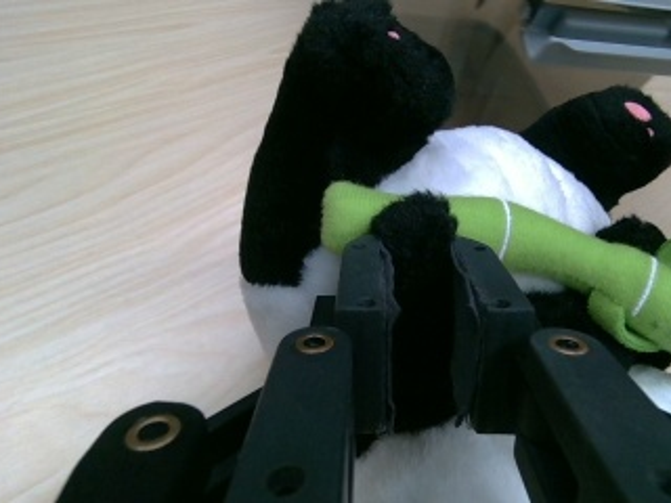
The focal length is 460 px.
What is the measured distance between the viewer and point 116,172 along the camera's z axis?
259 millimetres

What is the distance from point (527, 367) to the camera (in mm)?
69

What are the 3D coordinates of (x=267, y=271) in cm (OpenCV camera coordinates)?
(-1.7, 0.5, 11.8)

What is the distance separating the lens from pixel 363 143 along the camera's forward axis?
0.11 m

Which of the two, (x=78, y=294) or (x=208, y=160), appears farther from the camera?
(x=208, y=160)

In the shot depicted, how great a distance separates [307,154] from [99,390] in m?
0.15

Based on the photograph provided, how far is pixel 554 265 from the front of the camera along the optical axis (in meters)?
0.11

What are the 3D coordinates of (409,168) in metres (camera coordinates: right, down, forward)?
(0.019, -0.021, 0.117)

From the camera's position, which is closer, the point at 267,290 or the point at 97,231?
the point at 267,290

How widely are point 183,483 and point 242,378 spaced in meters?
0.15

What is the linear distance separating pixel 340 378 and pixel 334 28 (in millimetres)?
72

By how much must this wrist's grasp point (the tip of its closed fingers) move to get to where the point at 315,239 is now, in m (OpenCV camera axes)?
(-0.025, -0.010, 0.002)

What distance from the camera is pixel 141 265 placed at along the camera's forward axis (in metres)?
0.23

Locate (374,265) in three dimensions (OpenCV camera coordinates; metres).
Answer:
(0.008, 0.003, 0.087)

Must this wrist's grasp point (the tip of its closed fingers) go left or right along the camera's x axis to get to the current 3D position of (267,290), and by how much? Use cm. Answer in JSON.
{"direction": "left", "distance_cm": 3.8}

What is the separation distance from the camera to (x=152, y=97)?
300mm

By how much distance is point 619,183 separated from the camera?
152mm

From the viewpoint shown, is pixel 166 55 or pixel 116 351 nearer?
pixel 116 351

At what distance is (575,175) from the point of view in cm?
15.6

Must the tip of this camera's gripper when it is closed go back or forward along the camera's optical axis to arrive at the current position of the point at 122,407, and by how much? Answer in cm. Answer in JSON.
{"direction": "forward", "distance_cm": 7.7}

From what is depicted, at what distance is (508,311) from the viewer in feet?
0.23

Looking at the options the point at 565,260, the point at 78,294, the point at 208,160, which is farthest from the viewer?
the point at 208,160

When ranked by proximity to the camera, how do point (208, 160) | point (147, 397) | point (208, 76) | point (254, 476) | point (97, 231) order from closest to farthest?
point (254, 476) < point (147, 397) < point (97, 231) < point (208, 160) < point (208, 76)

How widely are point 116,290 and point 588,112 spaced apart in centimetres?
21.1

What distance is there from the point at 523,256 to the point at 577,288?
0.02 meters

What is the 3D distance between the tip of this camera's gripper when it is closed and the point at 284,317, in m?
0.04

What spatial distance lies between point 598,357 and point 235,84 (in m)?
0.30
